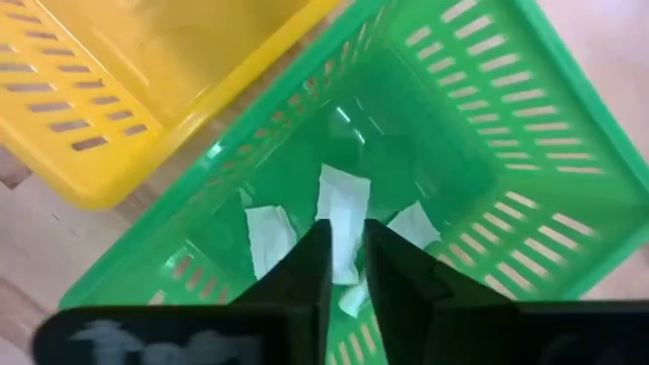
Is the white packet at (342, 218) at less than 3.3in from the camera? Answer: no
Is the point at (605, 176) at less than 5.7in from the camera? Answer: yes
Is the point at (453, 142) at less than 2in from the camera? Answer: no
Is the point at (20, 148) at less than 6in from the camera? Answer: yes
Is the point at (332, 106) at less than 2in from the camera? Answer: no
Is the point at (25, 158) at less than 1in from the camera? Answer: no
